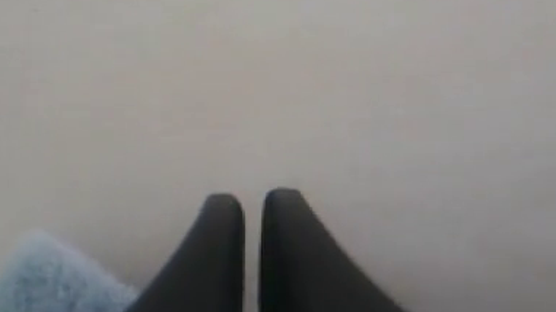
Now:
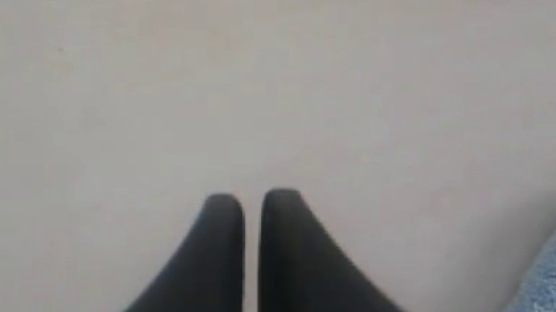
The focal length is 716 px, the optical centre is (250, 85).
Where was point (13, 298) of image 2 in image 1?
[149, 79]
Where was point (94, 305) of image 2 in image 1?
[258, 97]
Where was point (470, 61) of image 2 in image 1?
out of view
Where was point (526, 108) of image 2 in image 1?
out of view
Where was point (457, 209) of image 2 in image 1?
out of view
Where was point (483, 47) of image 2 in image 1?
out of view
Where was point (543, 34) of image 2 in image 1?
out of view
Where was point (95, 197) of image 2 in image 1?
out of view
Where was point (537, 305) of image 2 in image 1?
out of view
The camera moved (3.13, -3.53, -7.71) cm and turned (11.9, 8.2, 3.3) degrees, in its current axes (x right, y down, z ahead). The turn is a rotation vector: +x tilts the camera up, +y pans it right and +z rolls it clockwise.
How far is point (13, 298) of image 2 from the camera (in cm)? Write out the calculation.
Match in image 1: (149, 79)
Lens distortion: small
Corrected for the turn = (149, 79) rotated by (-11.9, -8.2, -3.3) degrees = (42, 241)
Disparity in y = 241 - 298 = -57 px
Pixels from centre = 241 - 85 = 156 px
Depth = (focal length * move down - pixels from centre * move ahead) / disparity = (716 * (-3.53) - 156 * (-7.71)) / (-57) = (-2527.48 - (-1202.76)) / (-57) = -1324.72 / (-57) = 23.2 cm
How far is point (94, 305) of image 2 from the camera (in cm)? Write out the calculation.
Match in image 1: (258, 97)
Lens distortion: small
Corrected for the turn = (258, 97) rotated by (-11.9, -8.2, -3.3) degrees = (159, 252)
Disparity in x = 159 - 94 = 65 px
Pixels from centre = 159 - 250 = -91 px
Depth = (focal length * move right - pixels from centre * move ahead) / disparity = (716 * 3.13 - (-91) * (-7.71)) / 65 = (2241.08 - 701.61) / 65 = 1539.47 / 65 = 23.7 cm
